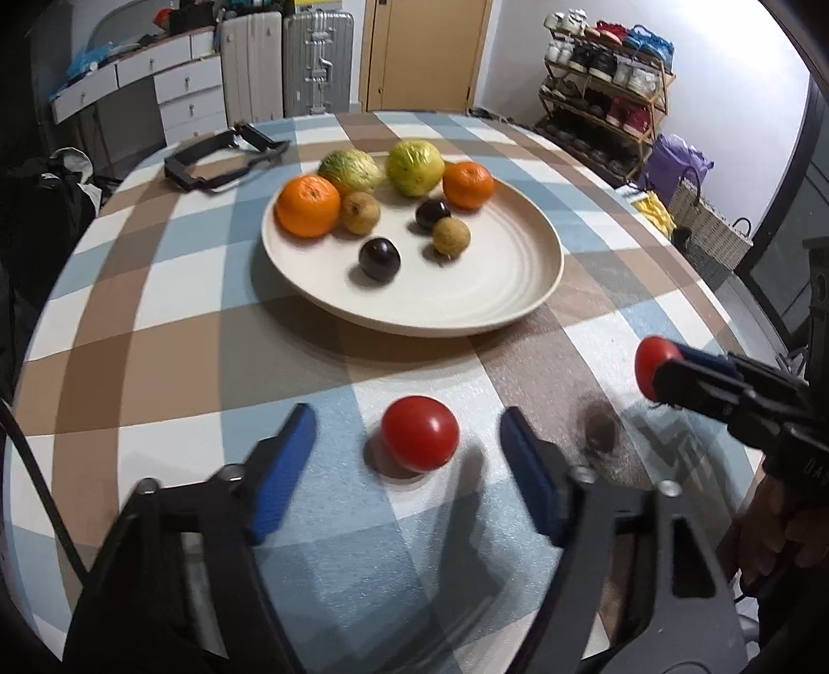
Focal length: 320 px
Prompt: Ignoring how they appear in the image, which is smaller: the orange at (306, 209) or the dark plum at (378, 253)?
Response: dark plum

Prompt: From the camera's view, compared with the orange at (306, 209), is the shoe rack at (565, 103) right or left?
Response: right

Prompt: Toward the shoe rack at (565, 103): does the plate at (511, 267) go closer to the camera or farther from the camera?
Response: farther

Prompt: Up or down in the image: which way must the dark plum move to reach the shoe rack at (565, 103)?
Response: up

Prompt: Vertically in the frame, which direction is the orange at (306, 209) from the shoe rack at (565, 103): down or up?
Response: down

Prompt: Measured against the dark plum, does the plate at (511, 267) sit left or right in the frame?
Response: right

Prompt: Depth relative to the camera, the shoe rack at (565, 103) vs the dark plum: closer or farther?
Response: farther

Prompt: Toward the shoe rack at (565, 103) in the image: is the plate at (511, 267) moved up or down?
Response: up

